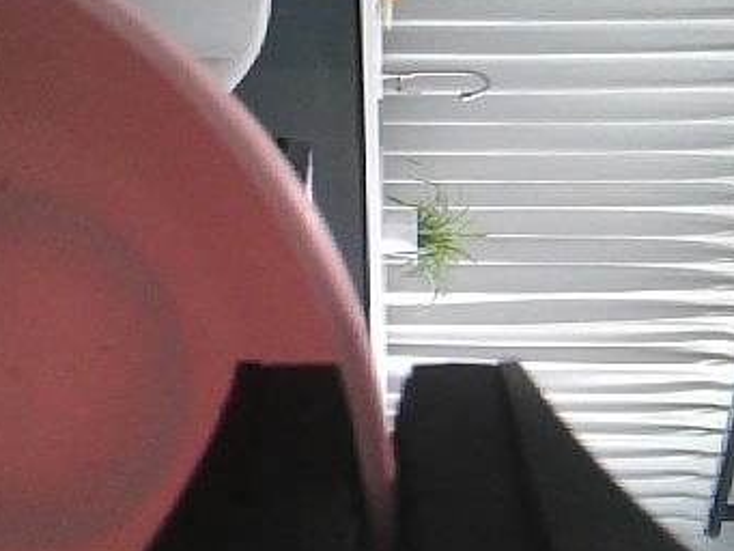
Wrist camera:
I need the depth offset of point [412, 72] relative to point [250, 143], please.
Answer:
around 12.8 ft
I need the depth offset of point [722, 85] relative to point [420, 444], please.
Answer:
around 12.3 ft
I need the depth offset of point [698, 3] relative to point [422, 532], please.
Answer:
around 12.0 ft
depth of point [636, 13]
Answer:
around 12.5 ft
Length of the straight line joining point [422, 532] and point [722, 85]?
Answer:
around 13.3 ft
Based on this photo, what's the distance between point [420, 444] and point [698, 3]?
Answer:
around 13.0 ft
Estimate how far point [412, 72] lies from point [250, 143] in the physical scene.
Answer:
around 13.1 ft
